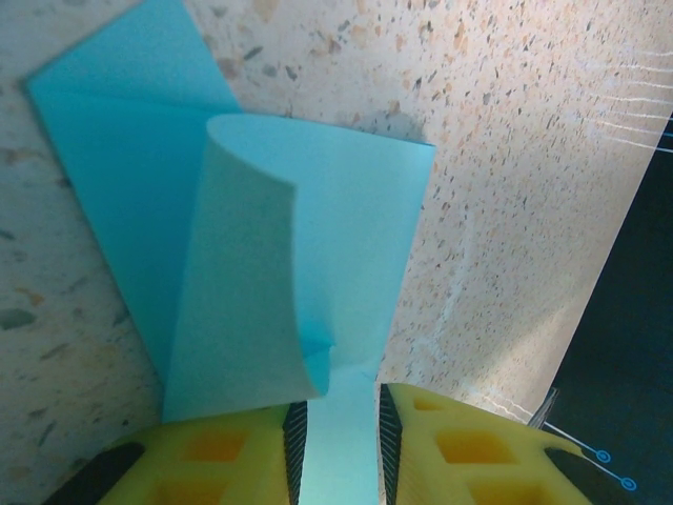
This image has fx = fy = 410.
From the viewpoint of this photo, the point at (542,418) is 23.5 inches away.
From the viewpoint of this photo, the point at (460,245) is 5.4 inches away.
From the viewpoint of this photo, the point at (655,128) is 15.4 inches away.
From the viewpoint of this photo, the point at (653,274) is 21.2 inches away.
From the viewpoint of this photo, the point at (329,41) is 2.6 inches away.
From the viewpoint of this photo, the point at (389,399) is 3.2 inches away.
